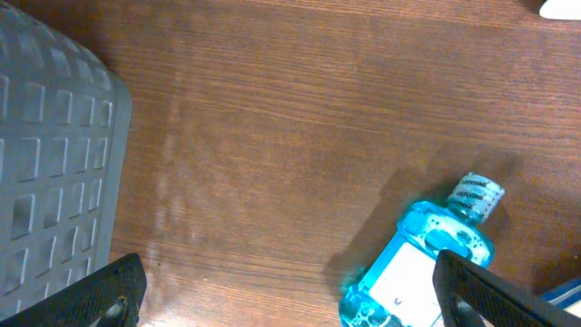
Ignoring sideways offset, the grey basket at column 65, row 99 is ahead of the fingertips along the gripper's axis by 0.141 metres.
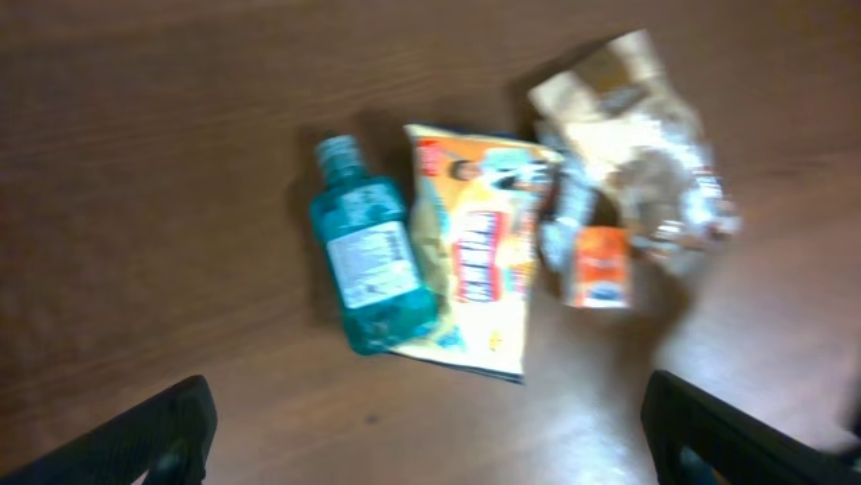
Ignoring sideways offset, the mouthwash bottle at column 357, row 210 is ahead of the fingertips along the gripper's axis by 0.251 metres.
